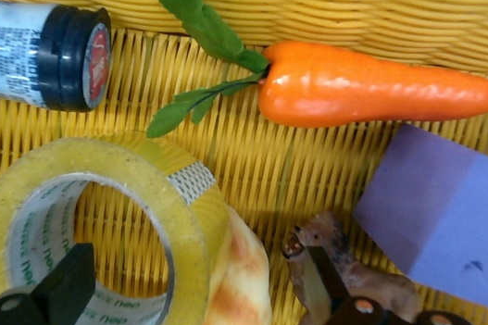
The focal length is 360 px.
1. To set a block down between the purple block at (439,206) and the tape in the image, which side of the purple block at (439,206) should it go on, right or left? Return JSON.
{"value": "left"}
2. Working up from the photo's lower edge, would the carrot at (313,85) be met later than the purple block at (439,206)? Return JSON.
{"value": "yes"}
3. If someone named the wrong side of the carrot for the purple block at (439,206) from the camera's view, which side would the error say: right or left? Return JSON.
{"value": "left"}
4. Would it be wrong to deny that the carrot is to the right of the tape, from the camera's perspective? Return JSON.
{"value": "yes"}
